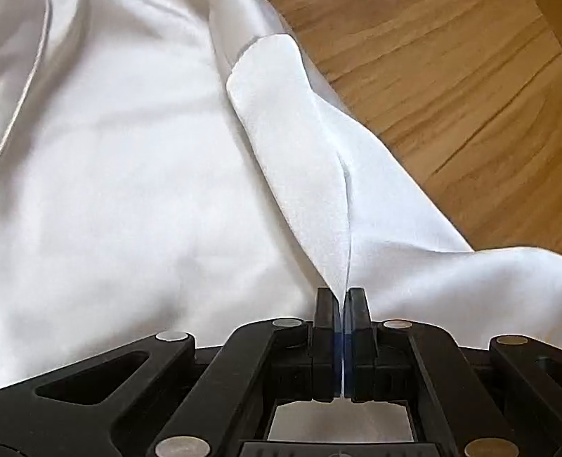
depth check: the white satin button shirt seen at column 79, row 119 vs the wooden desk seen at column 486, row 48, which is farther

the wooden desk

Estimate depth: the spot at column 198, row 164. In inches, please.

6.6 in

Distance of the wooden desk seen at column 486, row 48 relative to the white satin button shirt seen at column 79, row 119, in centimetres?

22.9 cm

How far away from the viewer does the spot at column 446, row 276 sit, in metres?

0.152 m

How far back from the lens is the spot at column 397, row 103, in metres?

0.228 m

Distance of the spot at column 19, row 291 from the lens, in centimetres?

13.2 cm

